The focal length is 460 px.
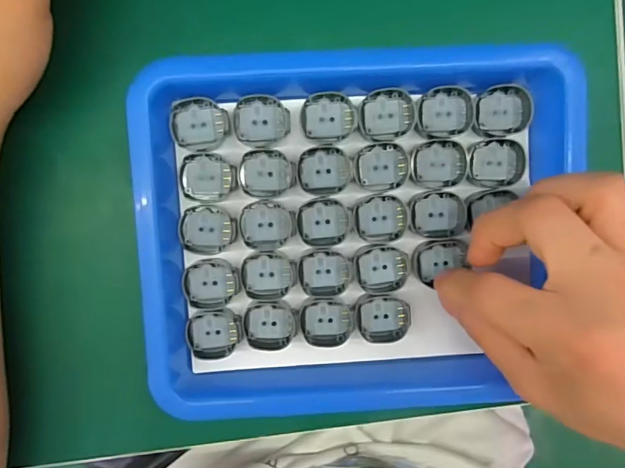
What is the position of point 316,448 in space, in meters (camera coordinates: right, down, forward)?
(0.003, 0.152, 0.327)

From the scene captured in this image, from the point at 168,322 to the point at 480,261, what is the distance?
15.3 centimetres

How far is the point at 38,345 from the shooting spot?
0.243 meters

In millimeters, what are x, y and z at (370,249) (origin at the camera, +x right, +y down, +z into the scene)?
(30, 8, 241)

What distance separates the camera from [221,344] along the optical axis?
0.791 feet

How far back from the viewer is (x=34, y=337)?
0.790 feet

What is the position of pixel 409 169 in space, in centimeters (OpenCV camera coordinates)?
(5.0, -3.3, 23.8)

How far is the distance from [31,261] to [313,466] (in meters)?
0.218

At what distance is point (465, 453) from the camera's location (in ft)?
1.104

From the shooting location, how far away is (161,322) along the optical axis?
0.223 m

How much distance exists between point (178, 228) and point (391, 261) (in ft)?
0.362

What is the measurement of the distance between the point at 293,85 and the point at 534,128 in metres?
0.127

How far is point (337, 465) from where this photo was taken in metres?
0.313

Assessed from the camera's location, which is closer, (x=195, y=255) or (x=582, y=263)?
(x=582, y=263)

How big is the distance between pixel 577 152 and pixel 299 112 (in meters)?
0.137

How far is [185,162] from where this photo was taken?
0.232 m

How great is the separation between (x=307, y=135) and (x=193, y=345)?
12.3cm

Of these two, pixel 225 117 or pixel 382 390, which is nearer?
pixel 225 117

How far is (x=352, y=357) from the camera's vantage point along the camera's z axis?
0.239m

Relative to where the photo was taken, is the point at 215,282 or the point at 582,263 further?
the point at 215,282

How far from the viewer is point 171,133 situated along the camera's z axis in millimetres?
228
